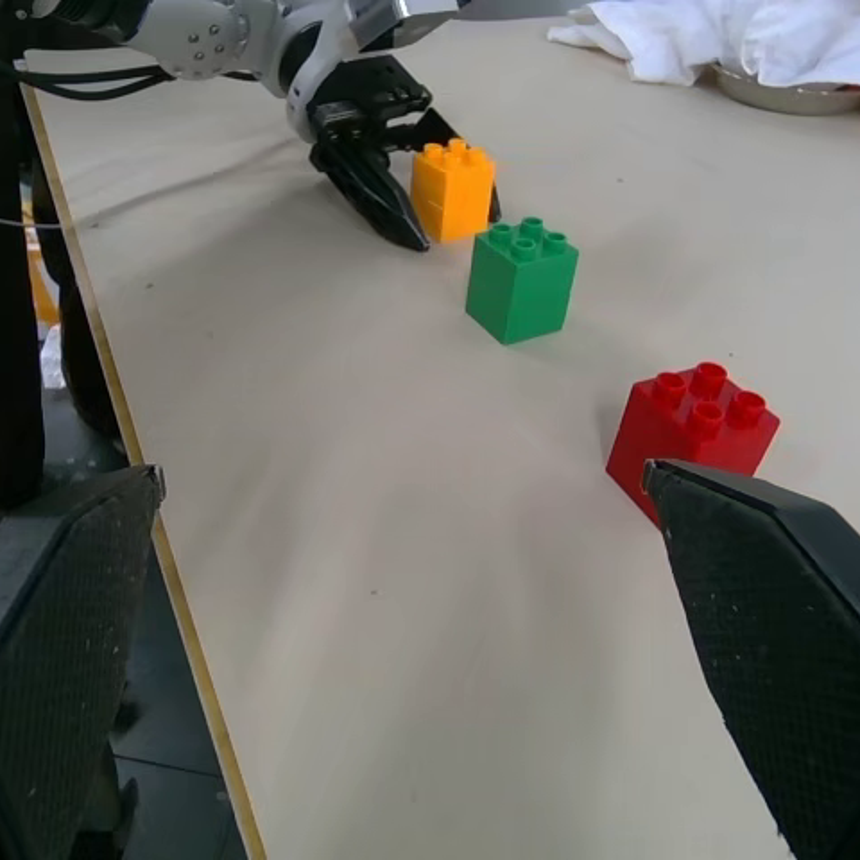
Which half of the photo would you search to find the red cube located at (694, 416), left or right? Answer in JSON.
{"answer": "right"}

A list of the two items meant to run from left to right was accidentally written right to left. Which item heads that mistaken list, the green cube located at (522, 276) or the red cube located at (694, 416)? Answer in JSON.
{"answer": "the red cube"}

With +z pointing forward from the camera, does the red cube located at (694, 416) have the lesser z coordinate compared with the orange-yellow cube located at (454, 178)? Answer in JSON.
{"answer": "yes"}

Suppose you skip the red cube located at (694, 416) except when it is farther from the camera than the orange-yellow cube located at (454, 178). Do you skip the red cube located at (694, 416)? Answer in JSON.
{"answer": "yes"}

